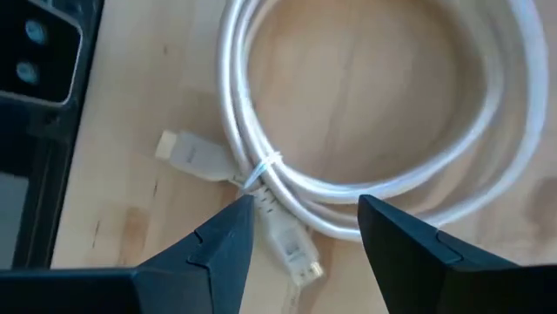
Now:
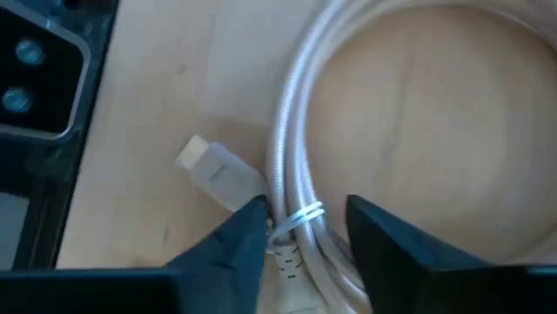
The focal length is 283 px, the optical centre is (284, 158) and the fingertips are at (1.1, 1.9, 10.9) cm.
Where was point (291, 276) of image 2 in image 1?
[269, 210]
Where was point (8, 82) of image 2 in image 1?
[18, 57]
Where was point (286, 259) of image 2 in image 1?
[261, 199]
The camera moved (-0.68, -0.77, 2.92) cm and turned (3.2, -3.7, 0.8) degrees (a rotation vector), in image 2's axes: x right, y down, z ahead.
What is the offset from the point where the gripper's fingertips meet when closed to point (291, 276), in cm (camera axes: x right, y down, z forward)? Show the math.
Same point in image 1: (269, 210)
Lens distortion: small
With the camera's turn undone = (269, 210) rotated by (-3.2, 3.7, -0.8) degrees = (288, 227)
Shift in y = 227 - 276 = -49 px
Pixels from centre = 227 - 158 = 69 px
Depth = (focal length * move down - pixels from centre * move ahead) / shift = (283 * (-0.77) - 69 * 2.92) / (-49) = (-217.91 - 201.48) / (-49) = -419.39 / (-49) = 8.6 cm
Right of the camera = (x - centre x) * depth / focal length = (291 - 284) * 8.6 / 283 = 0.2 cm
Down from the camera = (y - centre y) * depth / focal length = (276 - 158) * 8.6 / 283 = 3.6 cm
Offset = (right, down, depth) - fingertips = (0.2, 3.6, 8.6) - (1.1, 1.9, 10.9) = (-0.9, 1.7, -2.3) cm
Is that point where the fingertips would close? maybe
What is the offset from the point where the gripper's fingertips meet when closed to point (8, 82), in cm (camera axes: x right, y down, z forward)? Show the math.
Same point in image 1: (18, 57)
Lens distortion: small
With the camera's turn undone = (18, 57) rotated by (-3.2, 3.7, -0.8) degrees = (53, 83)
Shift in x = 53 - 8 = 45 px
Pixels from centre = 53 - 284 = -231 px
Depth = (focal length * move right - pixels from centre * move ahead) / shift = (283 * (-0.68) - (-231) * 2.92) / 45 = (-192.44 - (-674.52)) / 45 = 482.08 / 45 = 10.7 cm
Right of the camera ≈ -10.6 cm
Down from the camera ≈ -2.9 cm
Offset = (right, down, depth) - fingertips = (-10.6, -2.9, 10.7) - (1.1, 1.9, 10.9) = (-11.7, -4.8, -0.2) cm
Is that point where the fingertips would close? no
